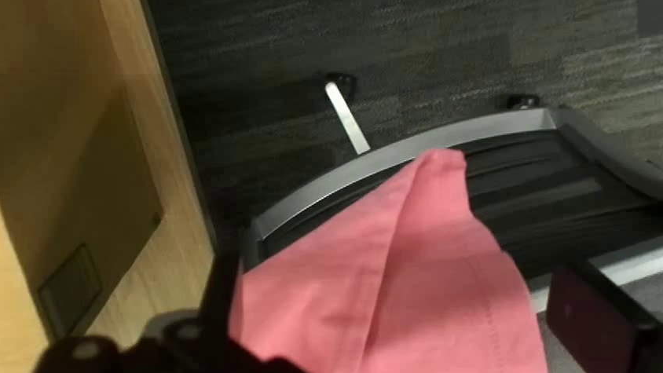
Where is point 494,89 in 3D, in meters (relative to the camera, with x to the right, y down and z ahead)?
(0.351, -0.210, 1.286)

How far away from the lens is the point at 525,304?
0.222 metres

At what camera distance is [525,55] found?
49.92 inches

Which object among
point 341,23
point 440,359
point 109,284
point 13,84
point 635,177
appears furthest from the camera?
point 341,23

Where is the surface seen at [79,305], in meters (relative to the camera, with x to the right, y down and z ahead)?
(-0.158, 0.075, 0.350)

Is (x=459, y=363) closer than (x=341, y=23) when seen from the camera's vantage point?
Yes

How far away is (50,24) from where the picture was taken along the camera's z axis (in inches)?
15.45

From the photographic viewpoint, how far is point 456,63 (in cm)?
126.7

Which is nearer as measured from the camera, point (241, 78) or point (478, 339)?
point (478, 339)

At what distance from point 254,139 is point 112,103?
81.1cm

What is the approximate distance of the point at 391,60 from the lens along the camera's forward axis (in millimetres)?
1260

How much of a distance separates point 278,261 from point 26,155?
0.183 m

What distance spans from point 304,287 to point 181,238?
37.6 centimetres

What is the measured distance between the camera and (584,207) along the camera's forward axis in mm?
593

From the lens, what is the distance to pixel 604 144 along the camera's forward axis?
660 mm

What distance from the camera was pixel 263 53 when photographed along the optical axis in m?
1.245

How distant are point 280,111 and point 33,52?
930 mm

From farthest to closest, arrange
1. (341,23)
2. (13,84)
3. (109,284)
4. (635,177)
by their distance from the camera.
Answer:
(341,23) → (635,177) → (109,284) → (13,84)

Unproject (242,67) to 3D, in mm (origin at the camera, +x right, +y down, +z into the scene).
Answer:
(-196, -261, 1252)

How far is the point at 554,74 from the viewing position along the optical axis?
1283mm

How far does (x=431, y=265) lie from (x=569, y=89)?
1181mm

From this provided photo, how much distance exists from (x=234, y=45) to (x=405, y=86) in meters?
0.383

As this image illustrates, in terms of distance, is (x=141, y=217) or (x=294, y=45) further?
(x=294, y=45)
